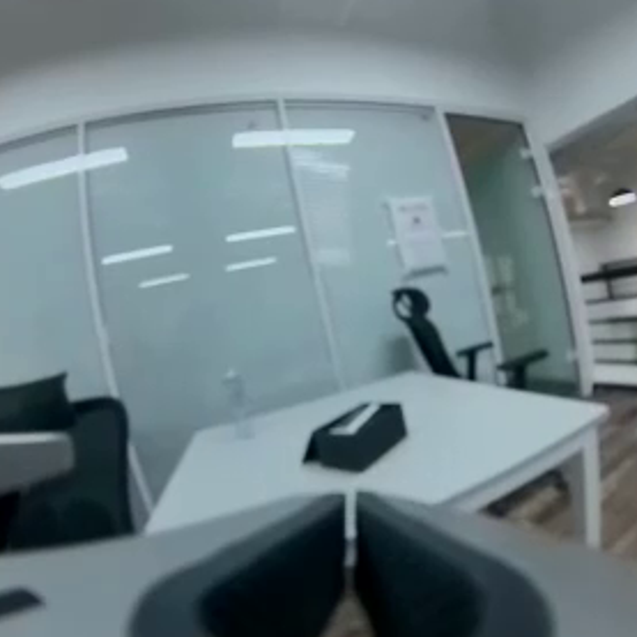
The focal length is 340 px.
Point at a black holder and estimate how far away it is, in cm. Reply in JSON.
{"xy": [343, 451], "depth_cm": 71.9}
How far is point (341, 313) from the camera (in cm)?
184.0
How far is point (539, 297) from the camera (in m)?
2.50
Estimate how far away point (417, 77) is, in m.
2.11
